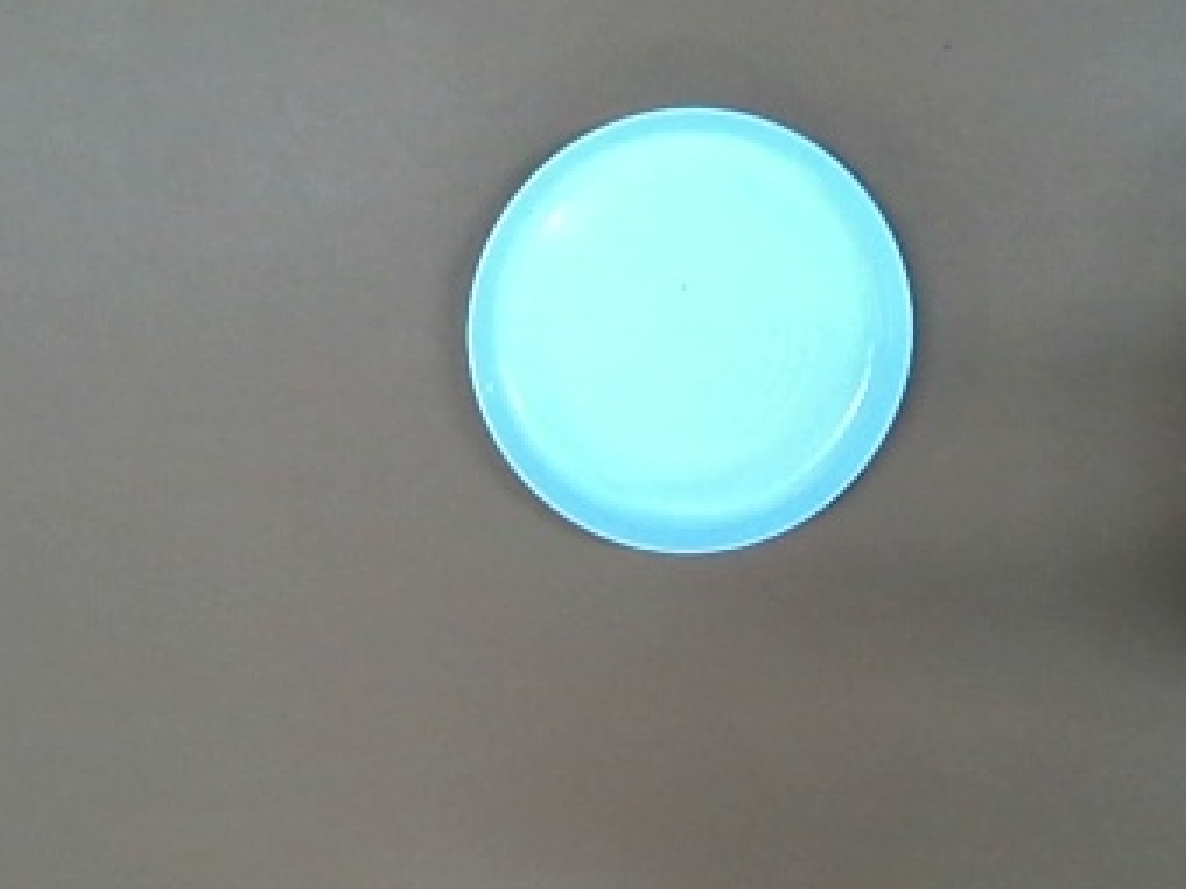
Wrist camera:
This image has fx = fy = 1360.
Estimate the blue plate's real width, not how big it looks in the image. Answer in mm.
~185 mm.
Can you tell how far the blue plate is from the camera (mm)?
~578 mm.
